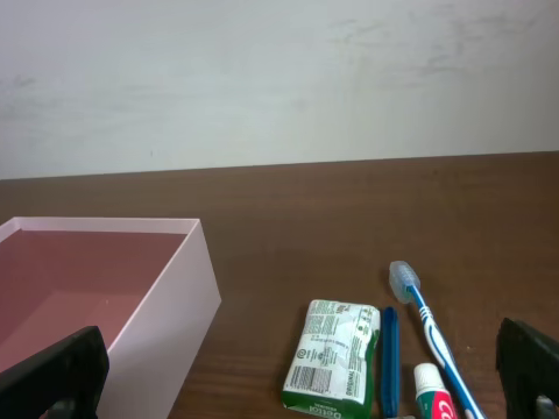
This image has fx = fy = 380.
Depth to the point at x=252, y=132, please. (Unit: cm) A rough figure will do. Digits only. 62
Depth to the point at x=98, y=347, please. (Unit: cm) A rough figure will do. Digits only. 9
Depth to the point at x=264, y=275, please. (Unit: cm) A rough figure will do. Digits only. 39
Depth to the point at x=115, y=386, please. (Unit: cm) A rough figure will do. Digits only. 21
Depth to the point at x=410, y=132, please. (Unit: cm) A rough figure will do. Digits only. 58
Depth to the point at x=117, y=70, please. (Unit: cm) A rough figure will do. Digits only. 59
